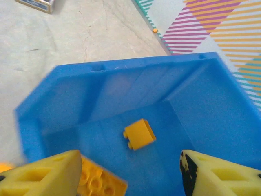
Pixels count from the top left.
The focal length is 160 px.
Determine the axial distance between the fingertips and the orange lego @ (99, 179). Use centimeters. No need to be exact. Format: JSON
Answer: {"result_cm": 4}
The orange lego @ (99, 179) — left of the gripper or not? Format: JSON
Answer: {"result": true}
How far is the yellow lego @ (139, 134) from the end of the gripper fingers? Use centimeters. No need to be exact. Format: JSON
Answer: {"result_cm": 12}
